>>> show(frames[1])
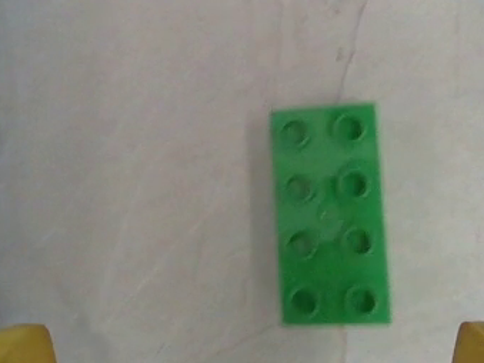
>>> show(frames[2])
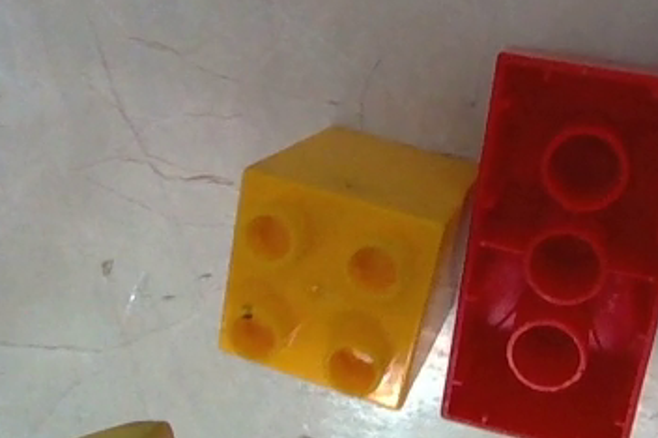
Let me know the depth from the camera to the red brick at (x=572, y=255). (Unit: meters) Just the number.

0.121

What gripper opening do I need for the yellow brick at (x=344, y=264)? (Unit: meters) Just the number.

0.031

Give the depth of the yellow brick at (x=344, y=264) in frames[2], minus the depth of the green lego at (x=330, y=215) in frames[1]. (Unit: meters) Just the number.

-0.053

